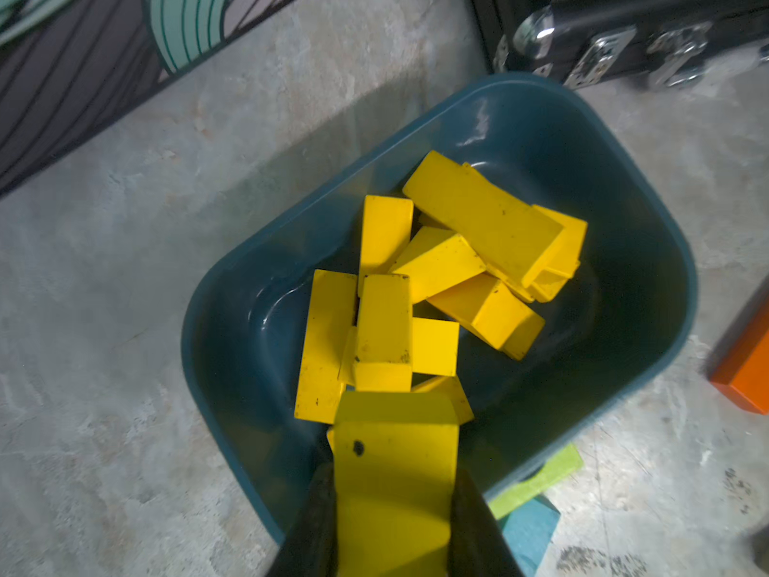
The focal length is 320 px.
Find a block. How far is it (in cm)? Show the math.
Position in the image: (331, 309)
Edges: (304, 343), (343, 349)
Size in pixels = √((343 − 304)² + (349 − 343)²) = 39 px
Real size ≈ 2.5 cm
Depth = focal length × real size / size in pixels = 320 × 2.5 / 39 = 20.5 cm
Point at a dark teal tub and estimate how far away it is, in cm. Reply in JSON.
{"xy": [517, 127], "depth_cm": 19.4}
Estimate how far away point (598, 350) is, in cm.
19.5
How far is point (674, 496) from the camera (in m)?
0.212
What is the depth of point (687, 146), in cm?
22.9
